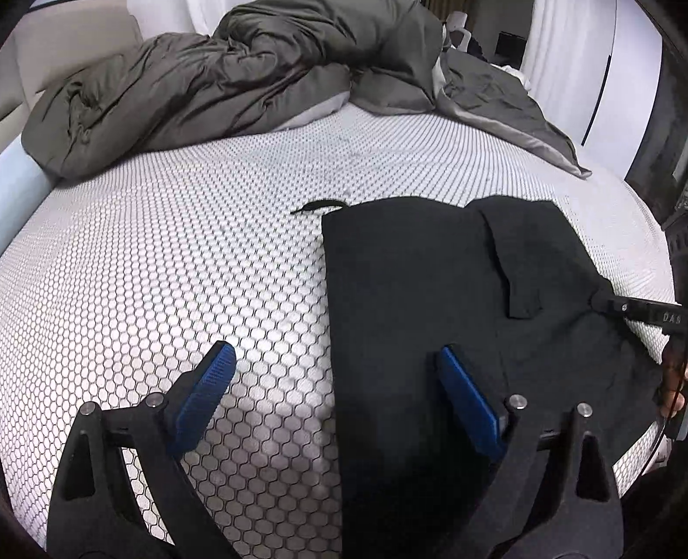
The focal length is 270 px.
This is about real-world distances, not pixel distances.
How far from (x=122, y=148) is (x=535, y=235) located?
0.611 metres

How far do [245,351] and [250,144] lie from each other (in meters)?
0.339

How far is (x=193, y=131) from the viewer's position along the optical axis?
356 mm

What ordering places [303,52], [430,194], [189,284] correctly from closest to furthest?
[189,284]
[430,194]
[303,52]

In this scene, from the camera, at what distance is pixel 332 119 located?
44.6 cm

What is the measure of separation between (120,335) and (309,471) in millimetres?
165

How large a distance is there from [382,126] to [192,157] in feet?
1.088

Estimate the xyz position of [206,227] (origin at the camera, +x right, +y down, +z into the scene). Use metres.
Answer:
(-0.131, -0.049, 0.230)

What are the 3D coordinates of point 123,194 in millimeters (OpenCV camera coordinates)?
(-309, -118, 269)

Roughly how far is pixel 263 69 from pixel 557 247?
527mm

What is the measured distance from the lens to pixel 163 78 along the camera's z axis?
29.3 cm

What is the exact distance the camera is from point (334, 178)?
0.972 ft

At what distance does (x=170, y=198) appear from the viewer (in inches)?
10.24

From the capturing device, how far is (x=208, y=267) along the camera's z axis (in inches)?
7.83

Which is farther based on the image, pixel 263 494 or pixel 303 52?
pixel 303 52

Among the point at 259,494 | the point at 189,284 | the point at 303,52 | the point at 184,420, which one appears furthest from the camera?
the point at 303,52

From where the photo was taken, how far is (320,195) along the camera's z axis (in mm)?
271

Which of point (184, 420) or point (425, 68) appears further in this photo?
point (425, 68)

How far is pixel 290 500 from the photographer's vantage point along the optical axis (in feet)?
0.340

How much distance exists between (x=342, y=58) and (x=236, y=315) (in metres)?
0.653

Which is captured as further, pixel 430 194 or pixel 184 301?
pixel 430 194

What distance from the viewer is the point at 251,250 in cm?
21.4

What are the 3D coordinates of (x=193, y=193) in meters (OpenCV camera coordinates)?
(-0.176, -0.101, 0.268)
